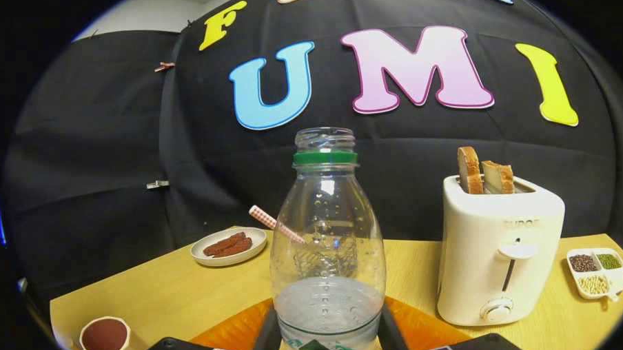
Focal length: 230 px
Work out how far the orange mat at (x=234, y=329) is from the camera's viewpoint.
The orange mat at (x=234, y=329) sits about 0.085 m away.
Find which of the white toaster at (x=497, y=261) and the spot at pixel (x=253, y=202) lies farther from the camera.
My answer is the spot at pixel (x=253, y=202).
Compute the depth of the spot at pixel (x=200, y=107) in camera coordinates.
The spot at pixel (x=200, y=107) sits about 0.840 m away.
